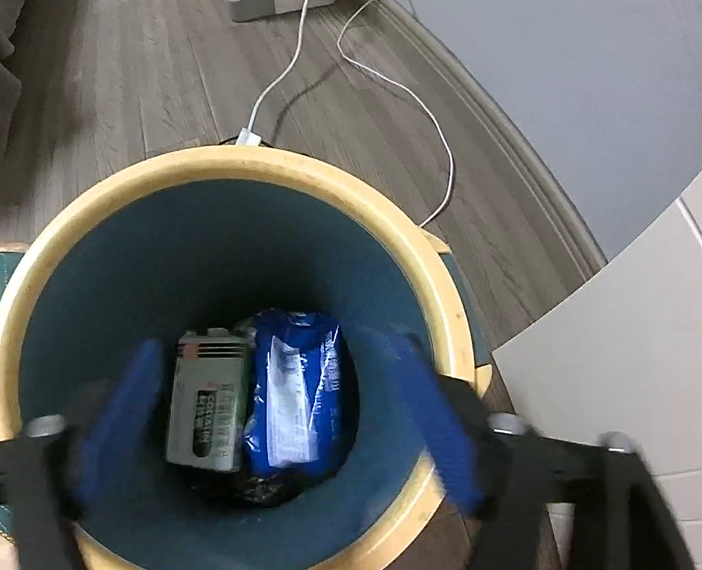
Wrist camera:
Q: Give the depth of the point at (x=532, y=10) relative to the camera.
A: approximately 377 millimeters
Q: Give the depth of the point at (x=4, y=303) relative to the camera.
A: approximately 171 millimeters
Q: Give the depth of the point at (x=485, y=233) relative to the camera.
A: approximately 526 millimeters
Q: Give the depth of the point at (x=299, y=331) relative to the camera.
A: approximately 352 millimeters
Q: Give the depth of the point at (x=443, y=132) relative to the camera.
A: approximately 590 millimeters
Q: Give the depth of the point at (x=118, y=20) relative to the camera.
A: approximately 702 millimeters
